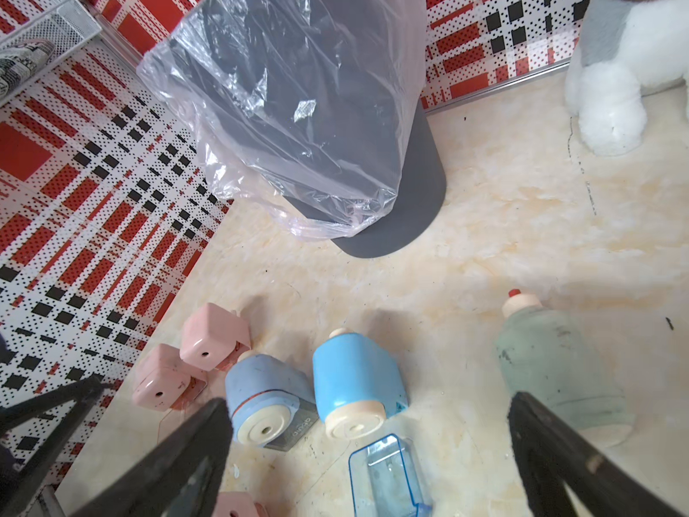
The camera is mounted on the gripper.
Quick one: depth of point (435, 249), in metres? approx. 0.351 m
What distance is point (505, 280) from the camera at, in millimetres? approx. 282 mm
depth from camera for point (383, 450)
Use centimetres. approx. 26.6 cm
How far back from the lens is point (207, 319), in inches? approx. 16.1 in
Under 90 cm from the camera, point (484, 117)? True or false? true
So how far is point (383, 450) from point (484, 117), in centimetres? approx. 43.6 cm
